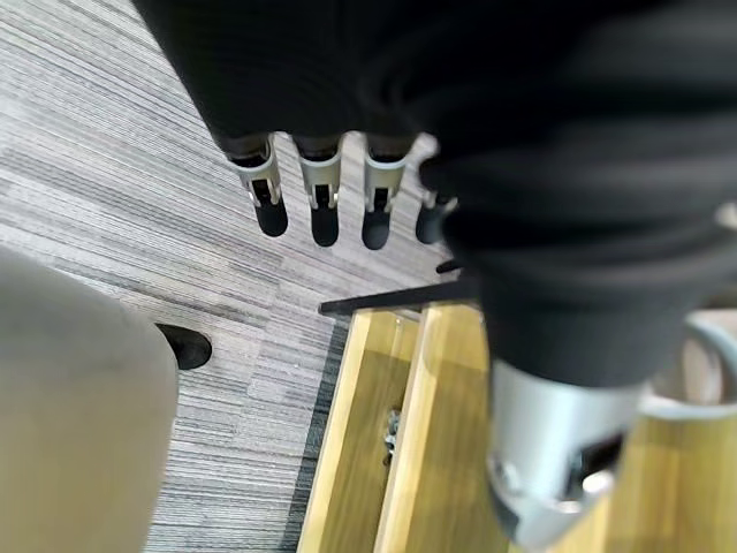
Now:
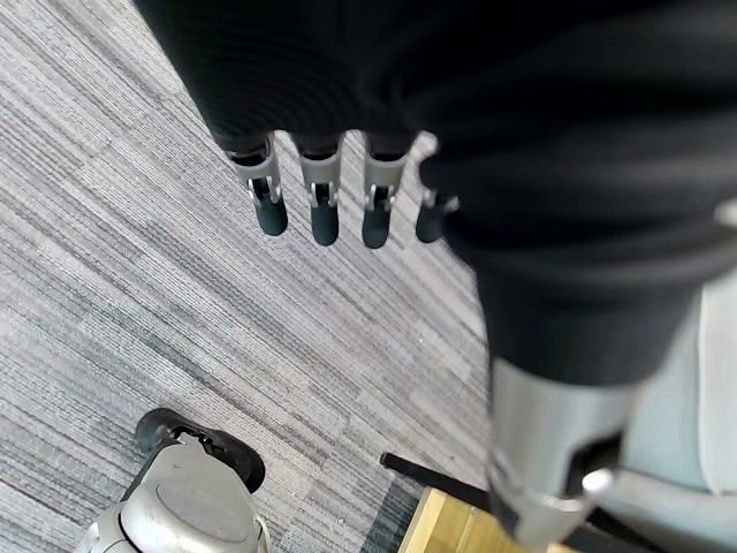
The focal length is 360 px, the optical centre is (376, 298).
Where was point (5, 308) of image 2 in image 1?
out of view
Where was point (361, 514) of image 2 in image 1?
[312, 356]
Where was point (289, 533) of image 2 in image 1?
[253, 385]
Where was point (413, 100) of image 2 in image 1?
on the gripper
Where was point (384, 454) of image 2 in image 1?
[319, 305]
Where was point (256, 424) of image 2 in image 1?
[190, 310]
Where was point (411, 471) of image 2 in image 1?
[339, 308]
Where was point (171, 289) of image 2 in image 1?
[52, 211]
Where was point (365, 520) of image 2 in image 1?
[318, 359]
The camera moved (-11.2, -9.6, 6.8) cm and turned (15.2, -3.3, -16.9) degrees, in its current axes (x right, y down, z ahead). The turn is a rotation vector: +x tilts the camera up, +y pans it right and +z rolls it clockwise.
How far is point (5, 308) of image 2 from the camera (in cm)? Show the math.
In image 1: out of view, so can't triangulate
Depth by eye ≈ 42.5 cm
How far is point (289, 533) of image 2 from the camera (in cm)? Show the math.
In image 1: (253, 385)
Lens distortion: small
With the camera's turn undone = (253, 385) rotated by (-15.2, 3.3, 16.9) degrees = (230, 450)
Parallax in y = 450 − 533 = -83 px
Pixels from centre = 450 − 298 = 152 px
Depth = (focal length × move down − pixels from centre × move ahead) ÷ parallax = (360 × (-9.6) − 152 × 6.8) ÷ (-83) = (-3456 − 1033.6) ÷ (-83) = -4489.6 ÷ (-83) = 54.1 cm
